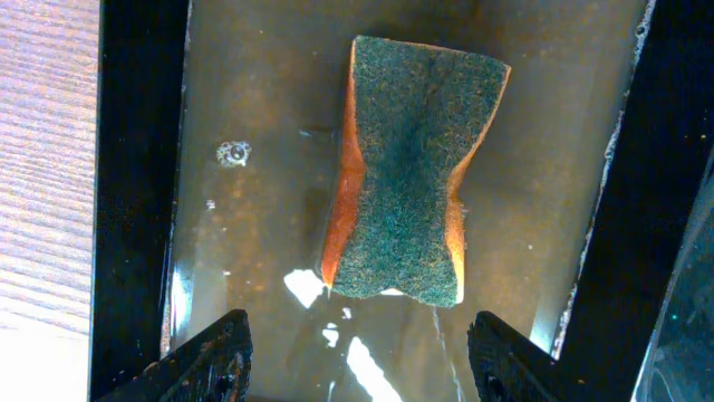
For this image, determine the depth of point column 417, row 140. Measure in centimeters. Digits only.
11.5
Estimate the distance from the camera to point column 170, row 197. Measure in centimeters. Digits only.
15.1
depth of point column 432, row 30
Measure in centimeters. Digits only.
13.9
Say the depth of point column 121, row 207. Measure in centimeters. Digits only.
12.6
How far does the camera sit from point column 293, row 83, in centimeters? Digits only.
14.4
